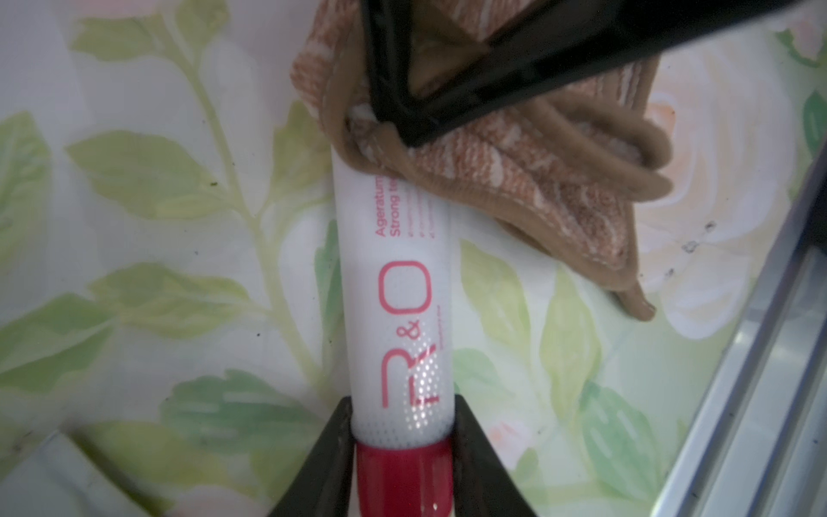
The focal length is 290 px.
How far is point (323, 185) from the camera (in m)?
0.101
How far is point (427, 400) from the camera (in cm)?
7.9
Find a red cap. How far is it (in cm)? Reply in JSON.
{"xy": [406, 478], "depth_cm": 7.7}
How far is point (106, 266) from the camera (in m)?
0.089
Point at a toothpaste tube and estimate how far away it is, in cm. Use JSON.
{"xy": [392, 218], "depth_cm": 8.4}
